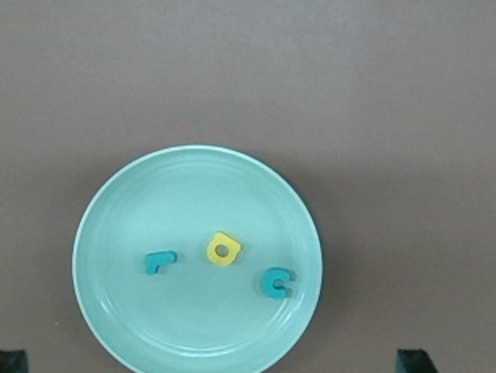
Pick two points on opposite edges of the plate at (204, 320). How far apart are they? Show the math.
True size ≈ 19.7 cm
Edge pixels: (72, 267), (320, 267)
Size in the image = 320 − 72 = 248 px
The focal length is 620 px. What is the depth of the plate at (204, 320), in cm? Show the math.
Depth = focal length × true size ÷ size in the image = 620 × 19.7 ÷ 248 = 49.2 cm
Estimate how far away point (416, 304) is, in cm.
51.7
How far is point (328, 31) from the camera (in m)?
0.499
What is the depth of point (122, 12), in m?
0.499
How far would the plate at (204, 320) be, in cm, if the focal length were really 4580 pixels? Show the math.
Depth = focal length × true size ÷ size in the image = 4580 × 19.7 ÷ 248 = 363.8 cm
